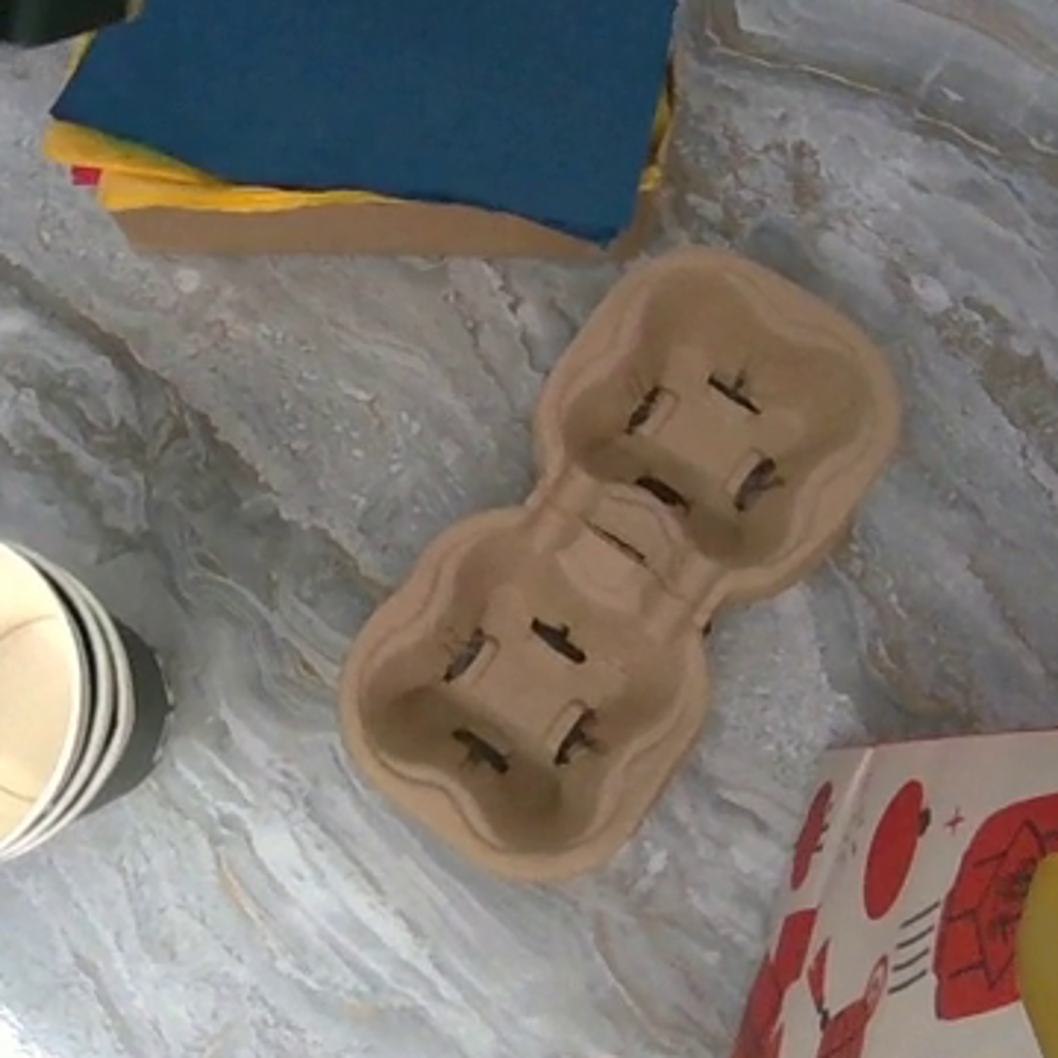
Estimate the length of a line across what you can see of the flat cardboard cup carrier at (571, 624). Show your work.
Real span ≈ 21.1 cm
Opposite edges: (430, 829), (801, 292)
Span in pixels = sqrt((801 - 430)^2 + (829 - 292)^2) = 653 px
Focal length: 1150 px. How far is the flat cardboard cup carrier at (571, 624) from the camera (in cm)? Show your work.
Distance = focal length * real span / span in pixels = 1150 * 21.1 / 653 = 37.2 cm
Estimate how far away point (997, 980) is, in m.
0.212
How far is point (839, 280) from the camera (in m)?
0.451
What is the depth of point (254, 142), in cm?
39.4
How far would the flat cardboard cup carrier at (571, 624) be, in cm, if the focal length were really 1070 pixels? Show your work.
Distance = focal length * real span / span in pixels = 1070 * 21.1 / 653 = 34.6 cm
